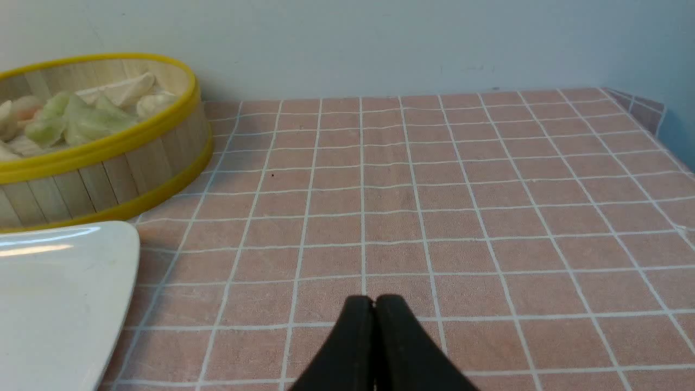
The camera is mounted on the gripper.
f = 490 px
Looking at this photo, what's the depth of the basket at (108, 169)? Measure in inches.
16 in
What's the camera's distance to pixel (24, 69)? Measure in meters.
0.54 m
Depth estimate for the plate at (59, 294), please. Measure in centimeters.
34 cm
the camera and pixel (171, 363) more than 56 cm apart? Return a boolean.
false
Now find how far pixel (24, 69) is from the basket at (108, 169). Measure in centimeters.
25 cm
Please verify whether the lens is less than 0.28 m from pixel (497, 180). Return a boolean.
false
